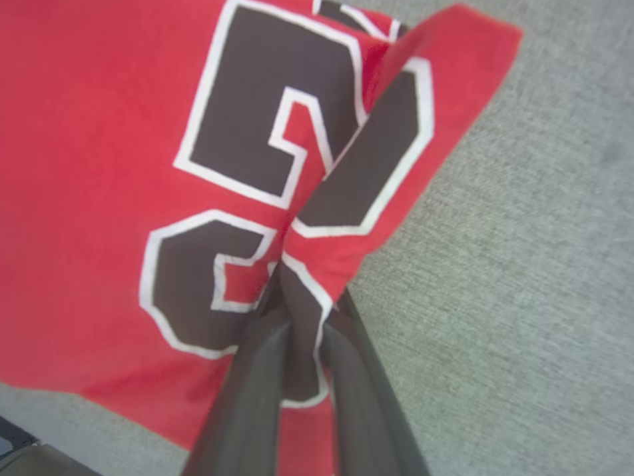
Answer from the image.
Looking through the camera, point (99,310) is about 0.099 metres away.
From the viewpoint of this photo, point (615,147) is 0.094 metres away.
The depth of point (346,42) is 0.085 metres.
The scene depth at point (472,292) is 0.100 metres.
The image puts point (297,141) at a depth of 0.089 metres.
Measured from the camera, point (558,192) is 0.096 metres away.
